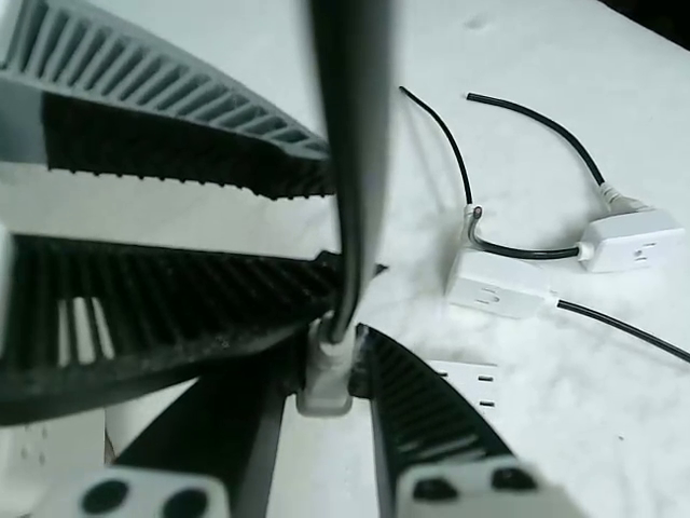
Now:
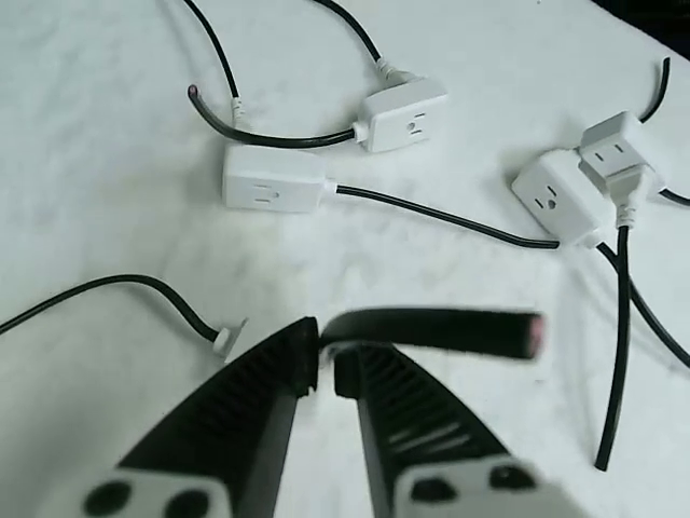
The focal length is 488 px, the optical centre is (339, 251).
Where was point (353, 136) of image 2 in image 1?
[576, 254]
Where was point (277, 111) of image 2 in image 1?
[498, 220]
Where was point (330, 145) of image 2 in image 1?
[553, 259]
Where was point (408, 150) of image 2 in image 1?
[628, 274]
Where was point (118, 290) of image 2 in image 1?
hidden
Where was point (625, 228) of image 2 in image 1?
out of view
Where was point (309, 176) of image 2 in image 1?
[531, 286]
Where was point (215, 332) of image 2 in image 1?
hidden
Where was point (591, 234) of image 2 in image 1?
out of view
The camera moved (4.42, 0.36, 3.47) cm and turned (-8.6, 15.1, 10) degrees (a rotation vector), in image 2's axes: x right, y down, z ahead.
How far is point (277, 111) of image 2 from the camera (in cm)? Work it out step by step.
Same point in image 1: (498, 220)
Lens distortion: small
Without the rotation = (498, 220) rotated by (8.6, -15.1, -10) degrees = (353, 133)
Shift in x = 353 − 277 = 76 px
Pixels from centre = 353 − 339 = 14 px
Depth = (focal length × move right − pixels from centre × move ahead) / shift = (488 × 4.42 − 14 × 3.47) / 76 = (2156.96 − 48.58) / 76 = 2108.38 / 76 = 27.7 cm
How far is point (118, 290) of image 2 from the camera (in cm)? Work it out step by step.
Same point in image 1: hidden, so can't triangulate
Depth ≈ 22.7 cm
